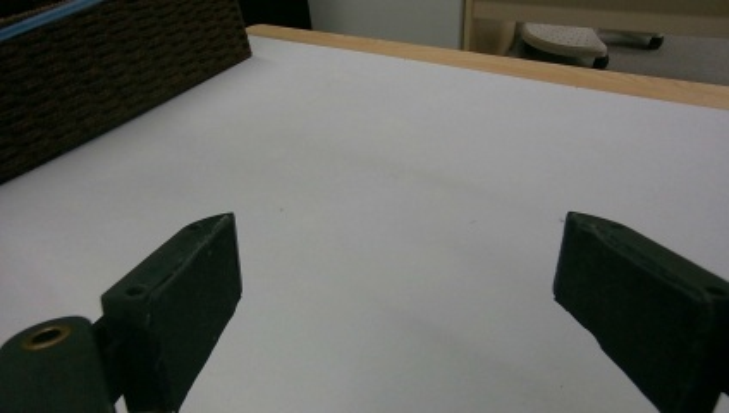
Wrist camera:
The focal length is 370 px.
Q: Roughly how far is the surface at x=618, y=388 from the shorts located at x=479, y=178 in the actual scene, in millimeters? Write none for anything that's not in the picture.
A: none
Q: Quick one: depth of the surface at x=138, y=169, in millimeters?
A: 344
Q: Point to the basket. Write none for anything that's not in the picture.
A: x=110, y=78
